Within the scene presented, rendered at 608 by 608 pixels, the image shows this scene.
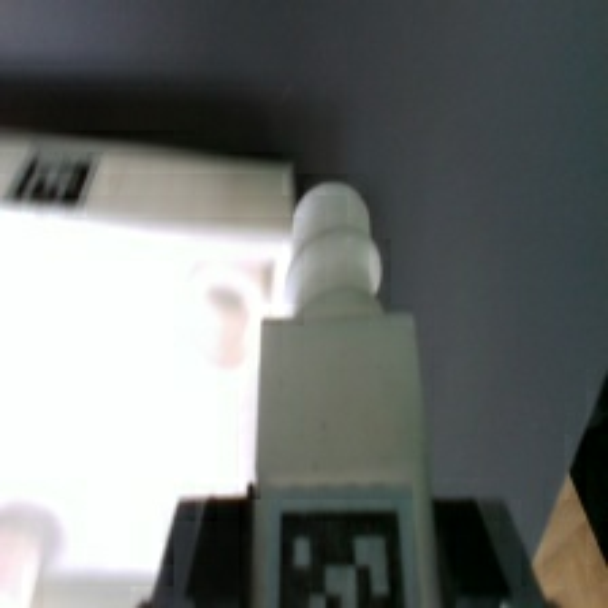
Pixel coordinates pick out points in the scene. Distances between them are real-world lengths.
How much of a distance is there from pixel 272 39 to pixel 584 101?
0.132 m

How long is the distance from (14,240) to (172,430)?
0.084 meters

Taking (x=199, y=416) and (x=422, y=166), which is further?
(x=199, y=416)

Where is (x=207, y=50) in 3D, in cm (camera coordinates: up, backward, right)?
(5.2, -16.0, -3.7)

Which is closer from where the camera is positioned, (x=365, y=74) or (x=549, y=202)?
(x=365, y=74)

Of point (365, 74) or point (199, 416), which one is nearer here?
point (365, 74)

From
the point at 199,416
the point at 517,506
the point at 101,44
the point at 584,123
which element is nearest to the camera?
the point at 101,44

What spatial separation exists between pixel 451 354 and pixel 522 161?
6.4 centimetres

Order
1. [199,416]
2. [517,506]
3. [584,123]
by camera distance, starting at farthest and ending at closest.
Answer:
[517,506]
[199,416]
[584,123]

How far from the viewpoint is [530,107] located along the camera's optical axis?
0.591 ft

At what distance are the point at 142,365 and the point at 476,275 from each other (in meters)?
0.160

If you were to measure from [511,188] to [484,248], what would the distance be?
19 mm

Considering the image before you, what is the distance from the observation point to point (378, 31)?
16.4 centimetres

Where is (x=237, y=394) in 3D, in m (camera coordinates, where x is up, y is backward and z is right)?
(-0.027, -0.213, -0.035)

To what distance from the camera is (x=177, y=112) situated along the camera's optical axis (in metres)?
0.168

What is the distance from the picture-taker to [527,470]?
0.852ft

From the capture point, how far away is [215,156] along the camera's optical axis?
175 millimetres

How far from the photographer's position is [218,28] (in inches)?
6.19

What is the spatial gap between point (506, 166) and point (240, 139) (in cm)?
11.5

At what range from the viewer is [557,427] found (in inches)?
9.80

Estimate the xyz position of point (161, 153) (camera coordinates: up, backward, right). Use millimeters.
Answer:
(33, -172, -59)

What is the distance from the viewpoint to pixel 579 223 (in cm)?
20.2

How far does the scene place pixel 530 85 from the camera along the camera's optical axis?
0.177m
